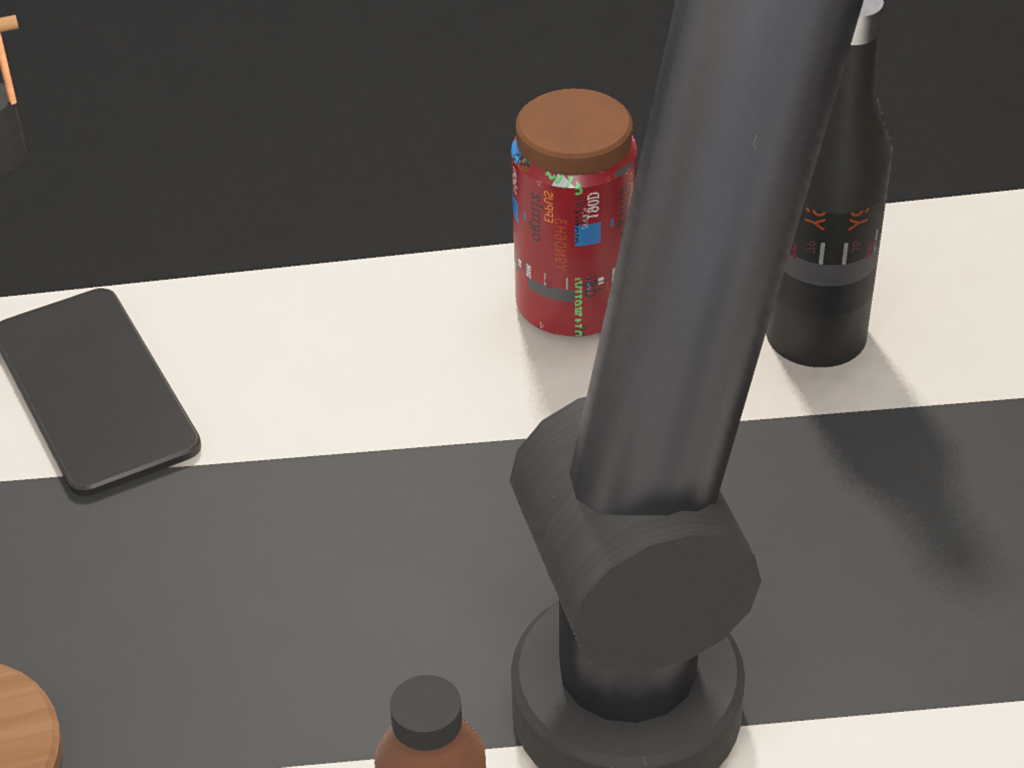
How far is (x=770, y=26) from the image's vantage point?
691 millimetres

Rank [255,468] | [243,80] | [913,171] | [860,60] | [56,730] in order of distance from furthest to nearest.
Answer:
[243,80] > [913,171] > [255,468] > [860,60] > [56,730]

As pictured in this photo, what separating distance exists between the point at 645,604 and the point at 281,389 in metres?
0.371

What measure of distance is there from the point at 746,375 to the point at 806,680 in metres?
0.249

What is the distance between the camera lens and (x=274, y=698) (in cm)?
99.8

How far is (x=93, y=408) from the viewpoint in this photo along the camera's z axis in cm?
114.1

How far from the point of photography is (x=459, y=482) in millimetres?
1104

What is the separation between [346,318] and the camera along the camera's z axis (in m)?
1.206

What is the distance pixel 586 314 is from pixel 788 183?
435 mm

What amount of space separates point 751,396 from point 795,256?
0.286ft

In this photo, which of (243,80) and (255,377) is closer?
(255,377)

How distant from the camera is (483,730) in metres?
0.981

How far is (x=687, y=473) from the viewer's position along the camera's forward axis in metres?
0.831

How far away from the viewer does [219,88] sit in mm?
2834

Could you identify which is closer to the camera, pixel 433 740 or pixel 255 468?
pixel 433 740

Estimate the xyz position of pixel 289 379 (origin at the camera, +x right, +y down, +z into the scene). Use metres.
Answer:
(-0.130, -0.003, 1.168)

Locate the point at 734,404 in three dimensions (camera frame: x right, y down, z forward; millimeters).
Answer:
(91, 8, 817)
